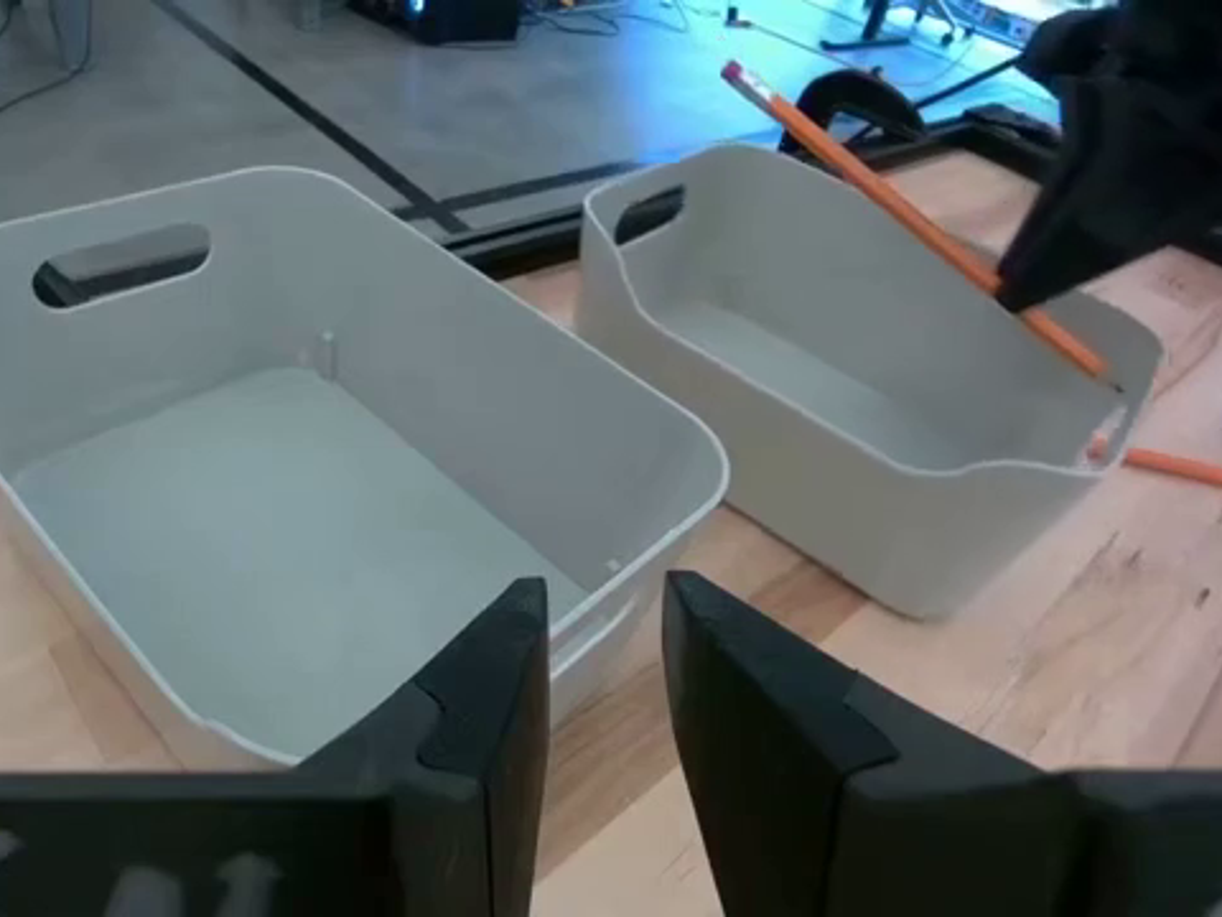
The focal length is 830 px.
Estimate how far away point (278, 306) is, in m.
0.307
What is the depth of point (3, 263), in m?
0.233
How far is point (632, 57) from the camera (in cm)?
333.4
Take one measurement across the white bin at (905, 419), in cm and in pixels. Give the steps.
True size ~ 17.7 cm
Edges: (585, 264), (1081, 494)
Size in the image = sqrt((1081 - 585)**2 + (494 - 264)**2) = 547 px
